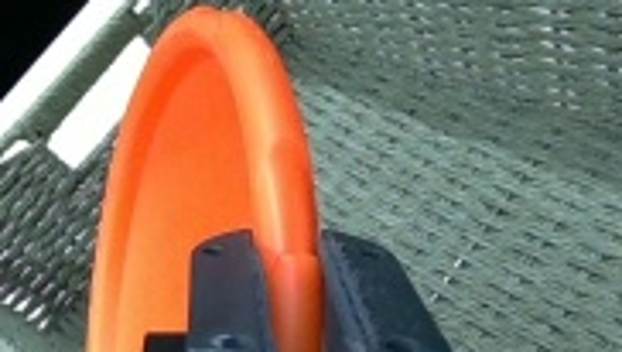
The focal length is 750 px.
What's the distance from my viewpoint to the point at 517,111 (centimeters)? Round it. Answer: 40 centimeters
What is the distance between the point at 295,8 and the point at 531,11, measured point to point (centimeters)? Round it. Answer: 16 centimeters
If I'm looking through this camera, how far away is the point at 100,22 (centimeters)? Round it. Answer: 61 centimeters
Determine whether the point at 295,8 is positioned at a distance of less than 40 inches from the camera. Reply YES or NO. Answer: YES
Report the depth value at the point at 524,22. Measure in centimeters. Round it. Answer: 35 centimeters
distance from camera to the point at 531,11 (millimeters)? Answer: 345 millimeters
